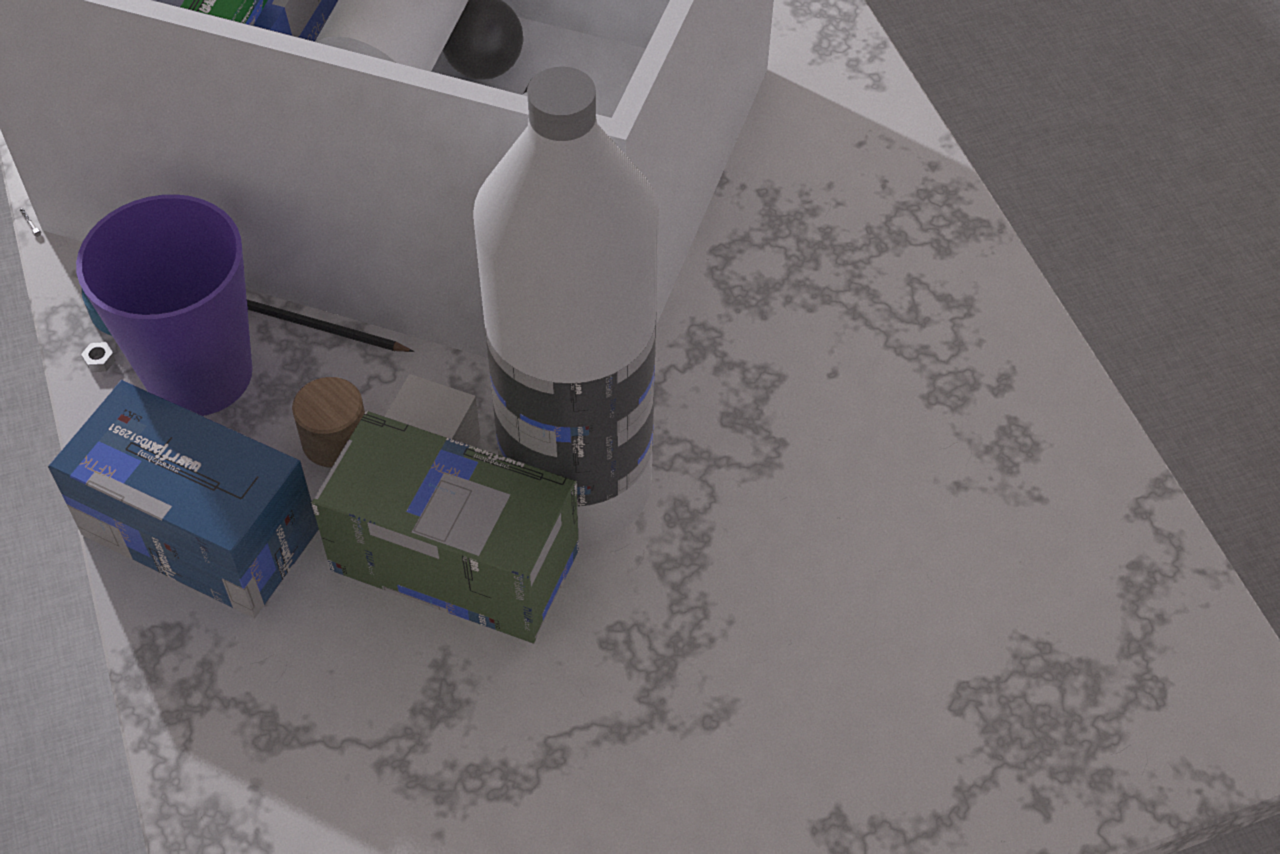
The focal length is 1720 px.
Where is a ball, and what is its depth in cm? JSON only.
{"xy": [485, 40], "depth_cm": 114.8}
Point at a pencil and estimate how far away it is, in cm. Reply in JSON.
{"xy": [326, 326], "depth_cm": 106.1}
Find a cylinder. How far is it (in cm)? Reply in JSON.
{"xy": [326, 417], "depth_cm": 98.4}
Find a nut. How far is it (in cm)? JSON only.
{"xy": [97, 351], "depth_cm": 105.2}
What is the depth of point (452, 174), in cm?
92.8
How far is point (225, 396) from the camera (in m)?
1.023
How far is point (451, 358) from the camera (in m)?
1.056
